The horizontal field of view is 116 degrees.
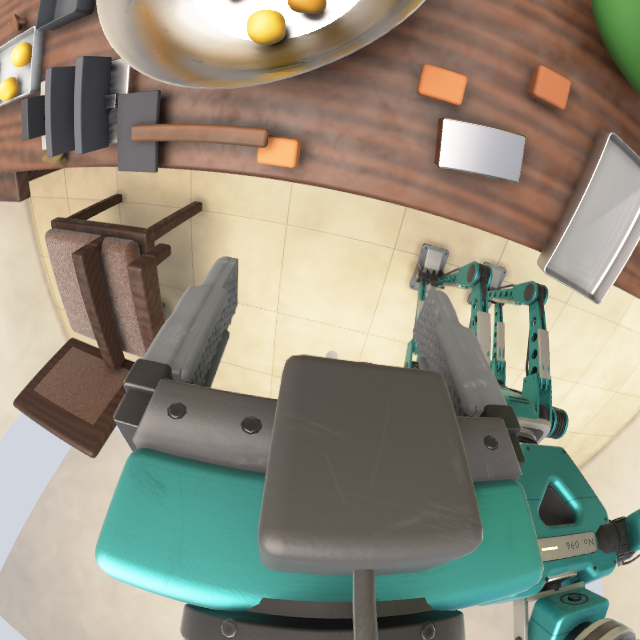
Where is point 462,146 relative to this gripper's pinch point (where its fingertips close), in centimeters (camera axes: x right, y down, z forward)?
(17.8, -21.1, 18.0)

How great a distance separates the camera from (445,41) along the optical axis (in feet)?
0.922

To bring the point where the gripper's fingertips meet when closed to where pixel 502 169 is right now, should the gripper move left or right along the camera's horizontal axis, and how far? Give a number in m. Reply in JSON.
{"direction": "right", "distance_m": 0.237}

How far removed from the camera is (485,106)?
323 mm

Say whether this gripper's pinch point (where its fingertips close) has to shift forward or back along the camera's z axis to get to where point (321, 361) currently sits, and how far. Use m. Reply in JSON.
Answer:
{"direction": "back", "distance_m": 0.102}

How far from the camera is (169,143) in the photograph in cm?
42.6

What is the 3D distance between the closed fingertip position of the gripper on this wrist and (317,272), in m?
1.217

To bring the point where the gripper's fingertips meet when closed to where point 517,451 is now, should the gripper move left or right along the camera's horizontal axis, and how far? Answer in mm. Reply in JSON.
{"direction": "right", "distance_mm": 56}

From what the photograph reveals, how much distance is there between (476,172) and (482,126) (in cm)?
6.4

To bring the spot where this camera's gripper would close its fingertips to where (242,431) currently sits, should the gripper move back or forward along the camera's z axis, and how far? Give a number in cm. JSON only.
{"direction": "back", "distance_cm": 9.3}

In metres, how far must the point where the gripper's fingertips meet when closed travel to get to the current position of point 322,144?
0.340

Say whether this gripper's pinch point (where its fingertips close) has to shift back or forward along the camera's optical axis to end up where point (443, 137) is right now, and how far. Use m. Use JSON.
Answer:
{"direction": "forward", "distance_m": 0.179}

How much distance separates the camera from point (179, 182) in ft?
3.957

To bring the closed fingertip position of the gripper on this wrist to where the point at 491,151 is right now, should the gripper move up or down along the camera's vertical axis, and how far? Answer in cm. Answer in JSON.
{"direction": "up", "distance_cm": 20.8}

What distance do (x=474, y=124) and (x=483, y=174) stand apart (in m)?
0.069

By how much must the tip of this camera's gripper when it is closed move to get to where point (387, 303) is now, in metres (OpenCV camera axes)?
(0.294, -0.061, 1.228)

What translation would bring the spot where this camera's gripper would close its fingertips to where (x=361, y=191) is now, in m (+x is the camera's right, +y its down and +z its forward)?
(0.055, -0.175, 0.276)

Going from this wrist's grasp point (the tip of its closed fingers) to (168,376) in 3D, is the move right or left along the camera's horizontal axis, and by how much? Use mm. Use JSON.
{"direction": "left", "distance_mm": 50}

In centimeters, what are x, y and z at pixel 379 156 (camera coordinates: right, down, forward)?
(8.3, -22.9, 39.9)

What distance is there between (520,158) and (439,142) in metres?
0.115
